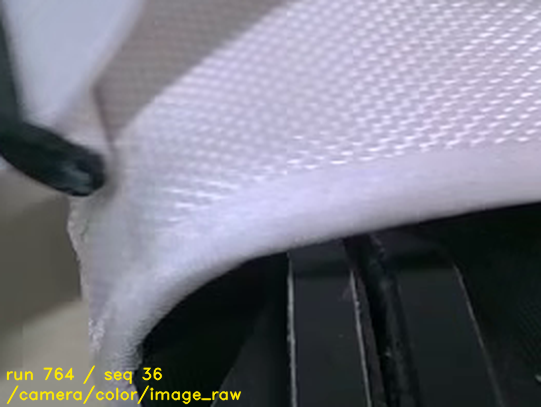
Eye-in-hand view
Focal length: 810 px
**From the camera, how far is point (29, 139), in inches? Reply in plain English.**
In camera coordinates, point (29, 139) has a depth of 3.4 inches.

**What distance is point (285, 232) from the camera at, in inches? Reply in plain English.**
The camera's distance to point (285, 232) comes out to 3.3 inches.

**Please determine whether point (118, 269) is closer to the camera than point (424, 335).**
Nope

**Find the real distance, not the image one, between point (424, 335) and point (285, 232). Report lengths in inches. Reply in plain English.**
The direct distance between point (424, 335) and point (285, 232) works out to 0.8 inches.

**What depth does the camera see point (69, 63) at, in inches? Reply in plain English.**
In this image, the depth of point (69, 63) is roughly 3.4 inches.

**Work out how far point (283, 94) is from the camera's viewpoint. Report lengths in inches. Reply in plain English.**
Along the camera's viewing axis, point (283, 94) is 3.7 inches out.

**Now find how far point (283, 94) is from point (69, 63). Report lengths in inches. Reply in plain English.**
A straight line from point (69, 63) to point (283, 94) would be 0.9 inches long.

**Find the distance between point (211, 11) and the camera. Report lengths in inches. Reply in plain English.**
Measured from the camera, point (211, 11) is 4.0 inches away.

